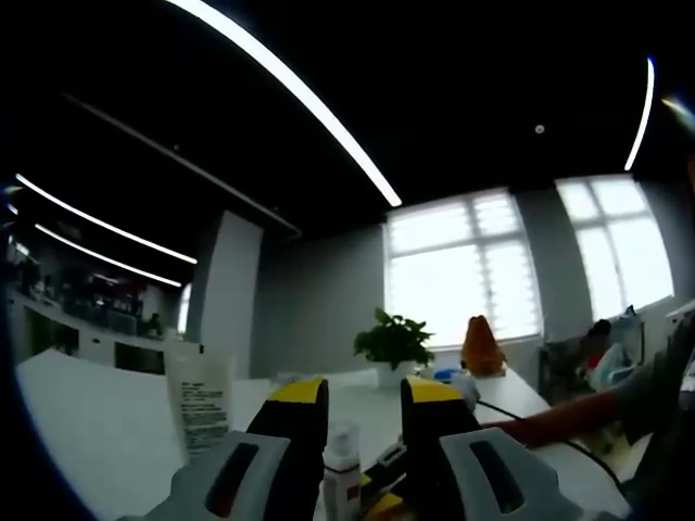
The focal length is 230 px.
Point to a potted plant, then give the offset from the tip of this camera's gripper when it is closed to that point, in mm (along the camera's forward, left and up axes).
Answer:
(392, 342), offset (826, -146, -241)

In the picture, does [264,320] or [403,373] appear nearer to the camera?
[403,373]

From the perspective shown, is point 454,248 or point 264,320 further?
point 264,320

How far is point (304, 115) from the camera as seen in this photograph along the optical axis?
1.81 meters

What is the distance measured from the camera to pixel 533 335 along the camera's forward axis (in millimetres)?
1746

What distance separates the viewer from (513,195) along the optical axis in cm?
221.9

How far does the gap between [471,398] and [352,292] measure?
2.67 m

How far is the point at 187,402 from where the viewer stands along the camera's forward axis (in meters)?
0.10

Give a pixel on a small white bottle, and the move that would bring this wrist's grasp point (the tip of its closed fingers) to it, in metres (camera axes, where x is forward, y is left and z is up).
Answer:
(342,466), offset (0.020, 0.011, -0.111)

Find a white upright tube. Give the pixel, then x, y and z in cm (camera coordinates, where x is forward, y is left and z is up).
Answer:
(201,401), at (11.3, 10.8, -8.7)

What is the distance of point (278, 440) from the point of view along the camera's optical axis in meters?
0.06

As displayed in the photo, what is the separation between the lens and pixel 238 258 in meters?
2.74

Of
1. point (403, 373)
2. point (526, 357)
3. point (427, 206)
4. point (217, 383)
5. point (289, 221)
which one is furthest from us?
point (289, 221)

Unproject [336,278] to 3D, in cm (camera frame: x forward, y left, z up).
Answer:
(304.6, 30.4, -5.5)

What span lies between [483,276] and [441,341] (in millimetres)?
832

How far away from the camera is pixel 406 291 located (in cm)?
263.3

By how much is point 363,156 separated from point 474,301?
1.81 metres

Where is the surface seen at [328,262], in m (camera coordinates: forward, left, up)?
(3.205, 0.427, 0.170)

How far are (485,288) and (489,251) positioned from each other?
16.65 inches

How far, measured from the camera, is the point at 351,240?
3.14 metres
